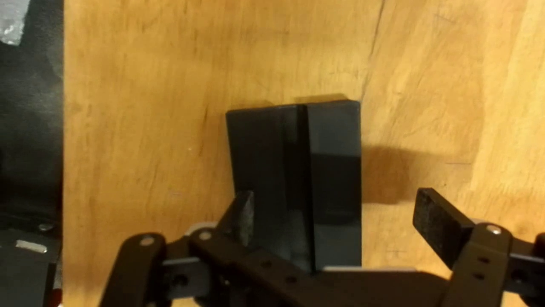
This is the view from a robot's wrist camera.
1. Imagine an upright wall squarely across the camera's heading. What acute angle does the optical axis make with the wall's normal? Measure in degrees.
75°
